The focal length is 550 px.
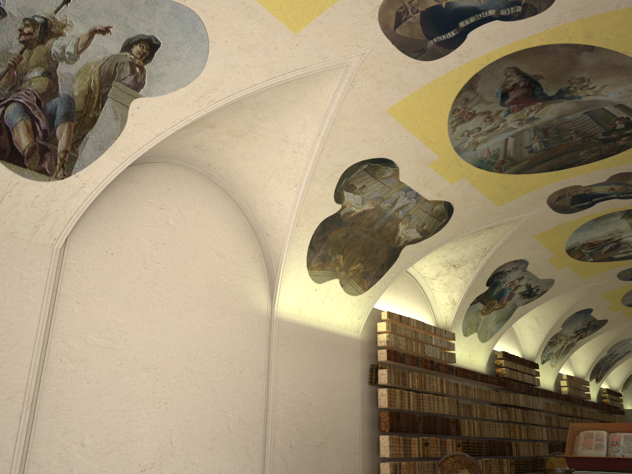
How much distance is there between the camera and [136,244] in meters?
9.27

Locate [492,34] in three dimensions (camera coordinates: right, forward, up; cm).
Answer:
(270, 838, 326)

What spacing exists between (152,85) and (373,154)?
4.53 meters

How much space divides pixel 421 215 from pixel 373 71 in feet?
15.8

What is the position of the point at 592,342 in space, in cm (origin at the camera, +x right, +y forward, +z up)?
(1401, 2775, -478)

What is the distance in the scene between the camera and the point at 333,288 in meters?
12.8

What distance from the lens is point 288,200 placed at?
10946mm

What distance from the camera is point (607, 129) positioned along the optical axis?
35.2ft

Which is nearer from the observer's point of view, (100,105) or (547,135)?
(100,105)

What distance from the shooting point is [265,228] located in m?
11.5

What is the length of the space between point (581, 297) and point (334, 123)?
50.9ft

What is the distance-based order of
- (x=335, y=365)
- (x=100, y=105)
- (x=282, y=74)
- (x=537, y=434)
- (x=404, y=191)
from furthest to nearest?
(x=537, y=434) → (x=335, y=365) → (x=404, y=191) → (x=282, y=74) → (x=100, y=105)

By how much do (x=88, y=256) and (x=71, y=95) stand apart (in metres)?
2.47

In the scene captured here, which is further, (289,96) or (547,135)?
(547,135)

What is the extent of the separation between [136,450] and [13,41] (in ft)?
19.9

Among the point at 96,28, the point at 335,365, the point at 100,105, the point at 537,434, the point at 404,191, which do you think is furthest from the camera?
the point at 537,434

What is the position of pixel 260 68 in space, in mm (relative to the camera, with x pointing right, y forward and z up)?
(-845, 8367, 2739)

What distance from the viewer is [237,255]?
11113mm

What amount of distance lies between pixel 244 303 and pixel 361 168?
3.58m

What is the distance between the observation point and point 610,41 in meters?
8.27

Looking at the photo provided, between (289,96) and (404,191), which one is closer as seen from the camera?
(289,96)

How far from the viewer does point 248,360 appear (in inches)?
424

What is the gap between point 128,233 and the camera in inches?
362
